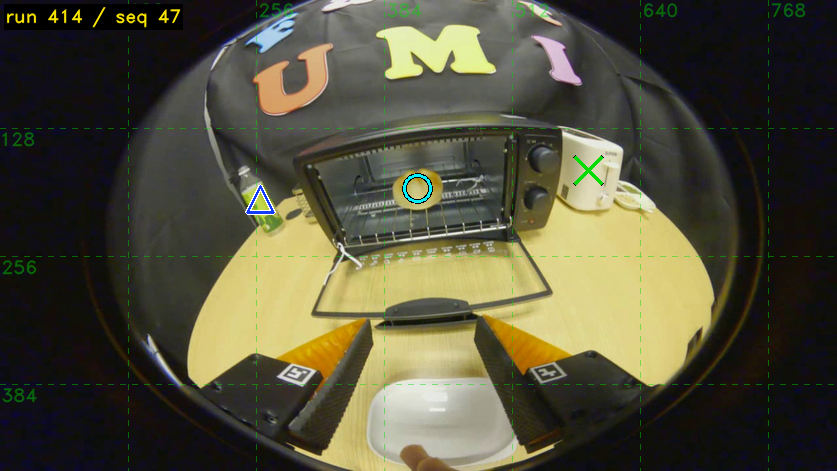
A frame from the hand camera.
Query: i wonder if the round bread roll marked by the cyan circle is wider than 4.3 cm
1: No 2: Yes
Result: 2
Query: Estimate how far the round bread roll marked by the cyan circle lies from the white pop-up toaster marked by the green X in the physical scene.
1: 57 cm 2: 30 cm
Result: 2
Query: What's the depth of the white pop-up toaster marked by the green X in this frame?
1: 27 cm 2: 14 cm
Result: 1
